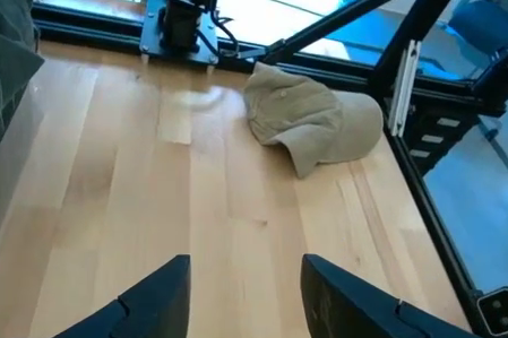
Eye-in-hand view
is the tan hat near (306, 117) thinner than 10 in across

yes

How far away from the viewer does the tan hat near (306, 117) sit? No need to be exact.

52 cm

